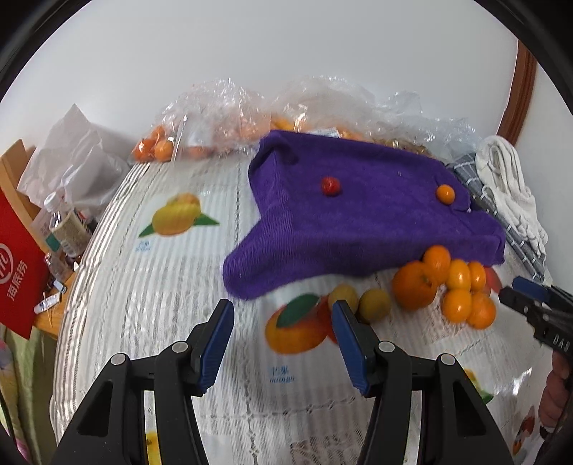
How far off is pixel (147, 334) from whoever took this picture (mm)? Close to 134 mm.
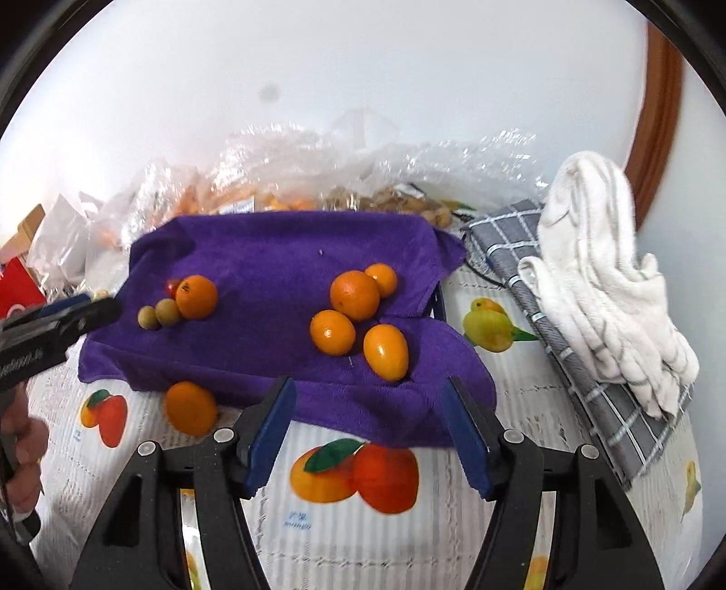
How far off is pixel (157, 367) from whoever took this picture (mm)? Close to 163 mm.
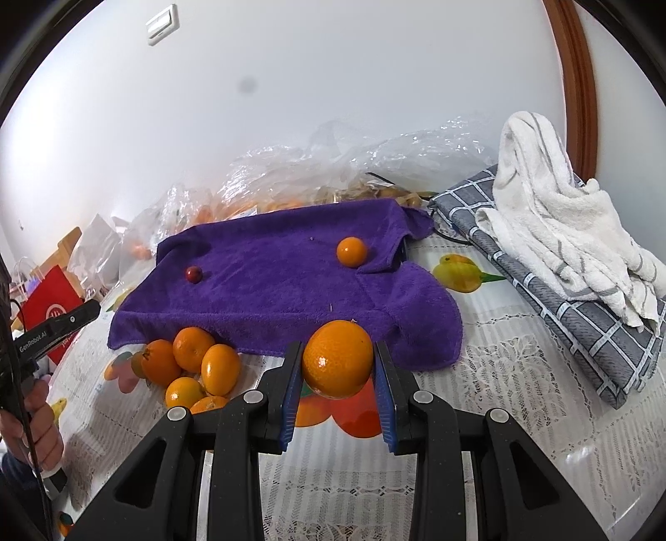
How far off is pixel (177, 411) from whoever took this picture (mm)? Close to 61 mm.
